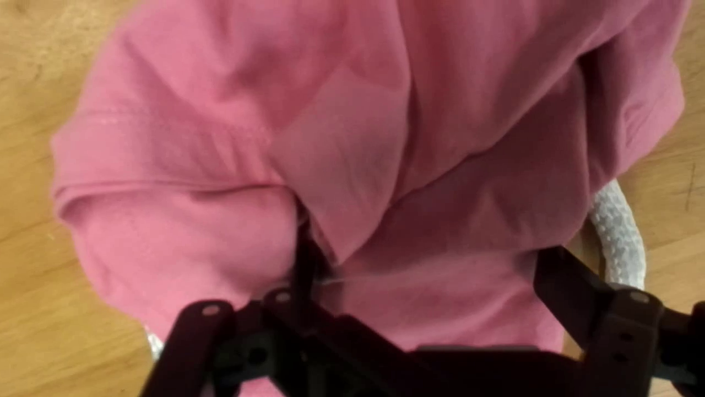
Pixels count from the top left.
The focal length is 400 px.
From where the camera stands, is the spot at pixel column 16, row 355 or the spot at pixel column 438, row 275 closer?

spot at pixel column 438, row 275

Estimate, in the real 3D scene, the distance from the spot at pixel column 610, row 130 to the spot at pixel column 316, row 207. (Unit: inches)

3.6

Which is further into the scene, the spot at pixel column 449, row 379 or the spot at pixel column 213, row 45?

spot at pixel column 213, row 45

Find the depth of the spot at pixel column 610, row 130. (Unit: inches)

4.8

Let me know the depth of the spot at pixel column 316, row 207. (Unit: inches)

4.7

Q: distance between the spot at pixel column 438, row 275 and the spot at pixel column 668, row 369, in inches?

2.7

